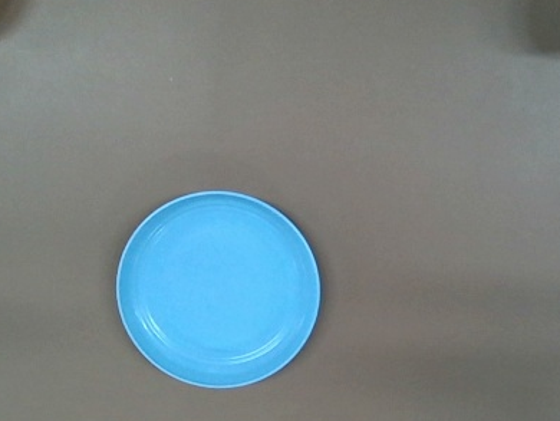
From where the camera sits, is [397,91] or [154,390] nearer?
[397,91]

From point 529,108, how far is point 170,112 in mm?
344

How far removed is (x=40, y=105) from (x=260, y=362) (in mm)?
330

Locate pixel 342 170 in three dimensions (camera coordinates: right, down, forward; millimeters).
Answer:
(61, -38, 546)

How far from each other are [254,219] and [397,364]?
213 millimetres

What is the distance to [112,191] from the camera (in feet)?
1.81

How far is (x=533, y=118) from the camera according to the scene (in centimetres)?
53.9

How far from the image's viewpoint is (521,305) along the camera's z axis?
561mm

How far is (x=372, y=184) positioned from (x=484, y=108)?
12.8 centimetres

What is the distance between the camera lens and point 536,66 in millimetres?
534

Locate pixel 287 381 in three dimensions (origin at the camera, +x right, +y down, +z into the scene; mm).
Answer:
(8, 180, 572)

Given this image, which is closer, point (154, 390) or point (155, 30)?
point (155, 30)

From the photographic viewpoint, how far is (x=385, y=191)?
0.55 metres

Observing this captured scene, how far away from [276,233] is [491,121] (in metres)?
0.23

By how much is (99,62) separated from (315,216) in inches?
9.88

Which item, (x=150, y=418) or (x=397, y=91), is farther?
(x=150, y=418)

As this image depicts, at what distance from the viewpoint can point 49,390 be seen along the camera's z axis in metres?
0.58

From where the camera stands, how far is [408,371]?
1.869 feet

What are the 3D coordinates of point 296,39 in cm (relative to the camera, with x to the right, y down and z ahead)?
(1.6, -15.9, 53.3)

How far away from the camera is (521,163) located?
54.4cm

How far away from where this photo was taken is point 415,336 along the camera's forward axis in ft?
1.85
